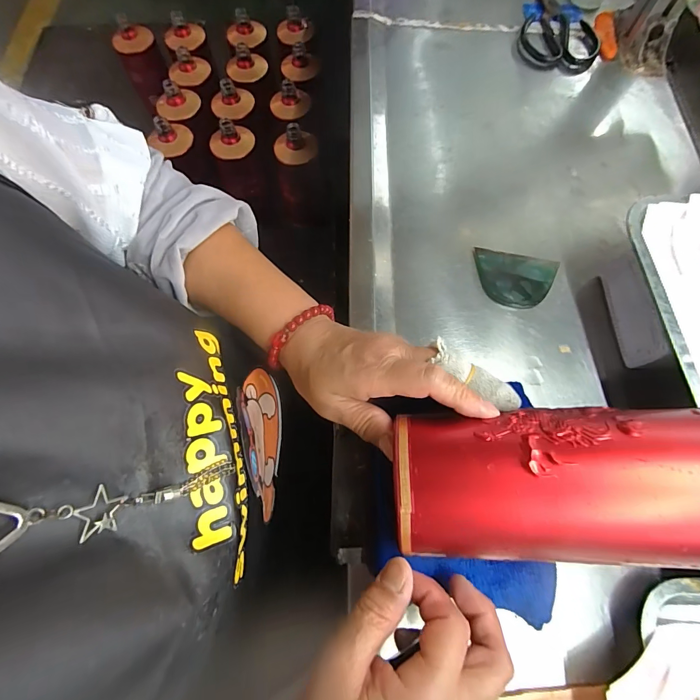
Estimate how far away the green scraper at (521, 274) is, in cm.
37.6
